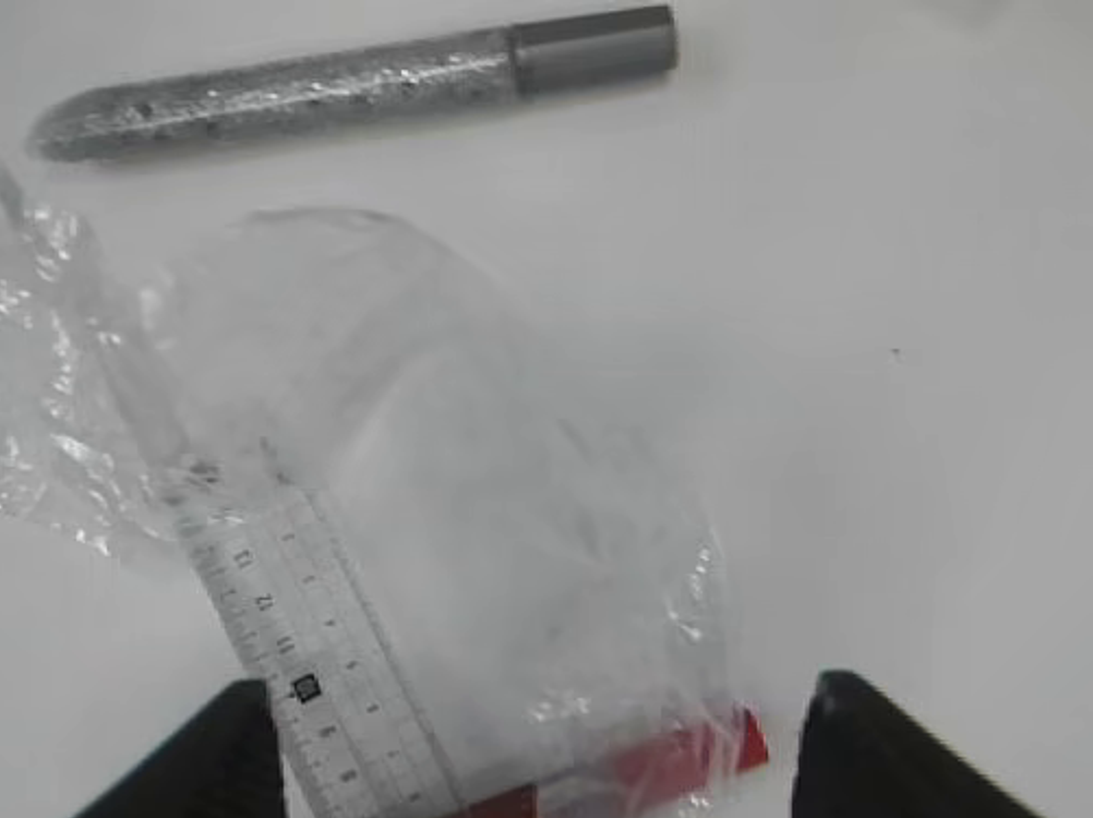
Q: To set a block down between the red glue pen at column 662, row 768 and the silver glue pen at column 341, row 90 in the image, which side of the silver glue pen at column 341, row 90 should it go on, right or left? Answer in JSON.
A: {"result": "right"}
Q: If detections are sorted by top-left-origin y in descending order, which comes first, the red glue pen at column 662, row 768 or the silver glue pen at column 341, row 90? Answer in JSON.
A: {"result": "the red glue pen"}
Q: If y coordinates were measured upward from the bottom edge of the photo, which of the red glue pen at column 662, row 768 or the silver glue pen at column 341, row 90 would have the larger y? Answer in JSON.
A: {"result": "the silver glue pen"}
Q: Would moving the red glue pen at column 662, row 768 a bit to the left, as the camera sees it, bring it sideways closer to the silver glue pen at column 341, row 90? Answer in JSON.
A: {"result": "yes"}
